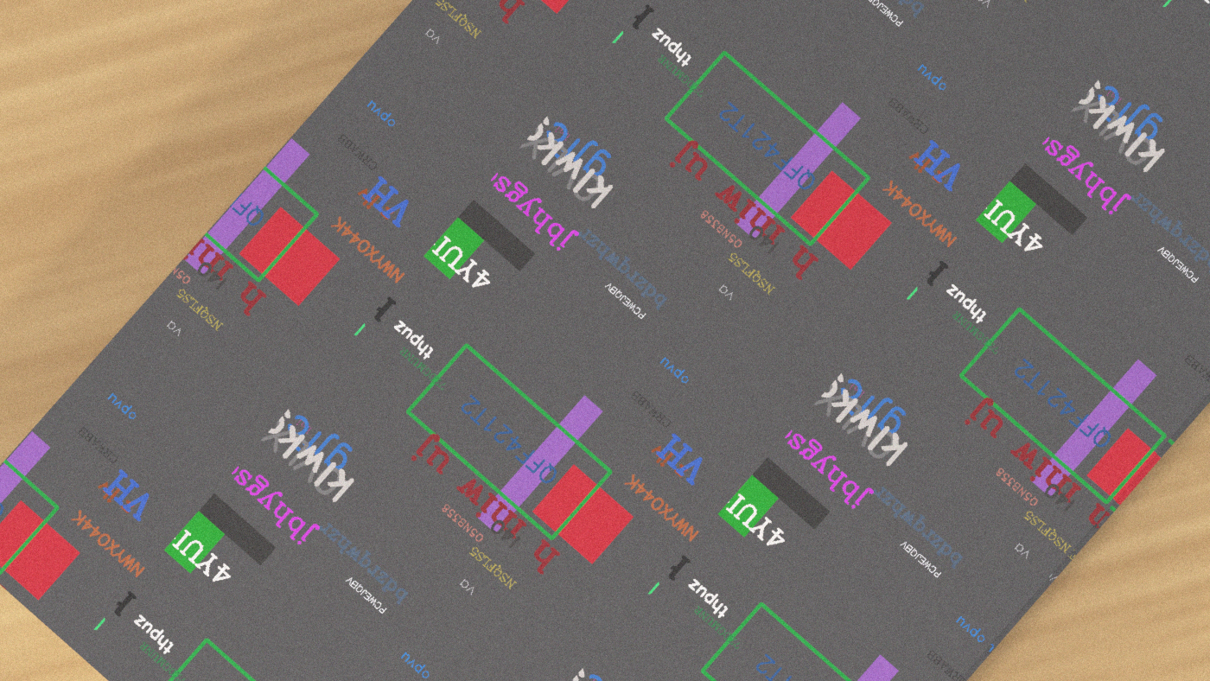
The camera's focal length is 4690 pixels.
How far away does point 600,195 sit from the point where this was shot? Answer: 74.7 cm
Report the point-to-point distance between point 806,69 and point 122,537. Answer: 13.2 cm
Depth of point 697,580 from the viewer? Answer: 74.3 cm
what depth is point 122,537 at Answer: 74.4 cm
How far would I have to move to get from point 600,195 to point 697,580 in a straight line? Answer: 6.3 cm
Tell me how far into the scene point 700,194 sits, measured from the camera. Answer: 74.7 cm
